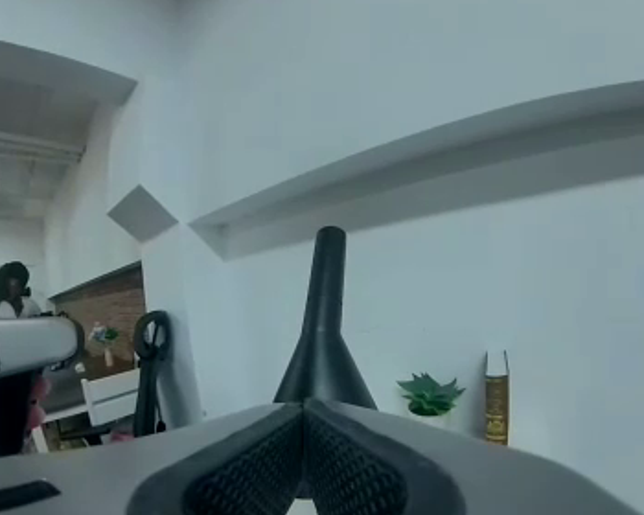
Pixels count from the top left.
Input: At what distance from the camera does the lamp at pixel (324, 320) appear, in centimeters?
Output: 30.1
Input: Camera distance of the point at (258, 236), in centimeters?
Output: 97.4
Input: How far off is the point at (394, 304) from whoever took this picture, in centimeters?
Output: 71.5
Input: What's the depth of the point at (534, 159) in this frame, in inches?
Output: 20.9
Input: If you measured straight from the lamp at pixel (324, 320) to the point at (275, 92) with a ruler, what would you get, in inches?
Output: 28.2
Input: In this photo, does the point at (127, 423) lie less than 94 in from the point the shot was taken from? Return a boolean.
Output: true
